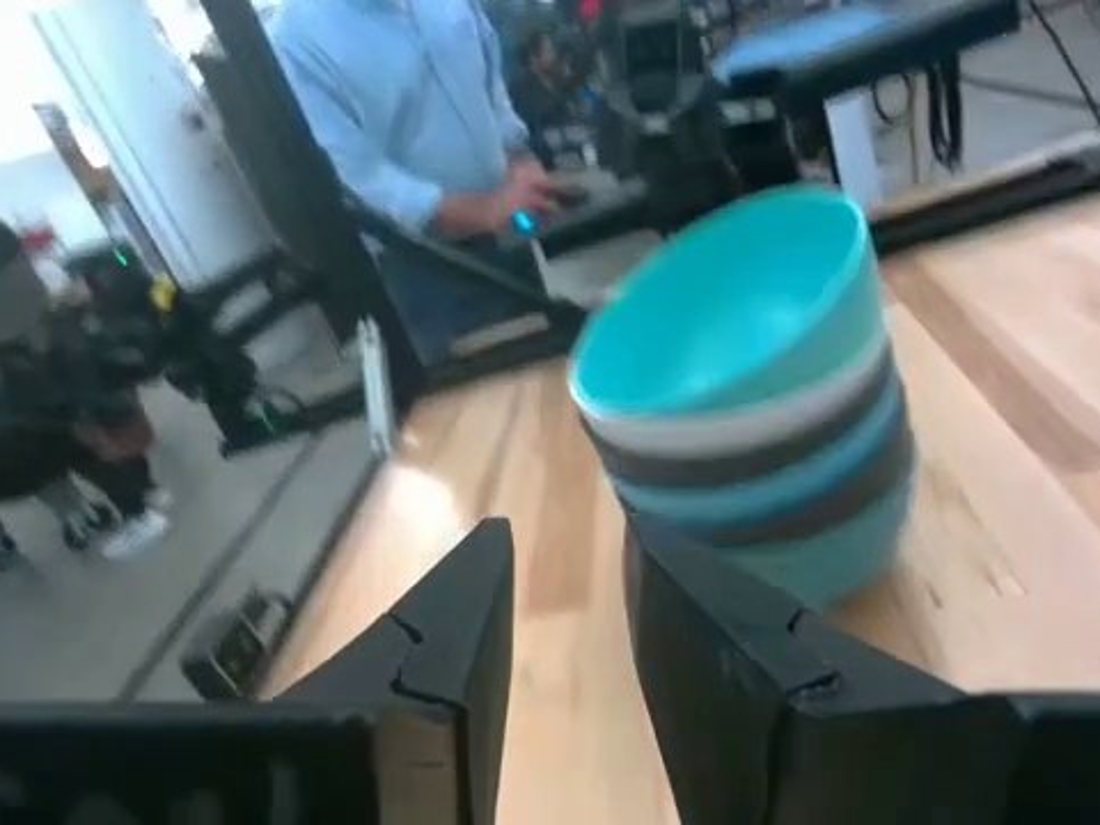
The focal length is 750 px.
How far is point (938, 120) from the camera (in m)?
1.344
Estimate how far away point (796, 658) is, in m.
0.065
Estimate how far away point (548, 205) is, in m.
1.209
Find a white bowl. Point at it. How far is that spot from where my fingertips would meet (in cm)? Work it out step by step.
Where the fingertips would meet: pixel (567, 542), depth ~ 10.9 cm
White bowl: pixel (709, 434), depth ~ 30.6 cm
Ahead = object depth - fingertip depth = 30.6 - 10.9 = 19.7 cm
Right of the fingertips ~ 7.7 cm
Down from the fingertips ~ -1.1 cm
Straight-line distance = sqrt(ahead**2 + right**2 + down**2) = sqrt(19.7**2 + 7.7**2 + (-1.1)**2) = 21.2 cm
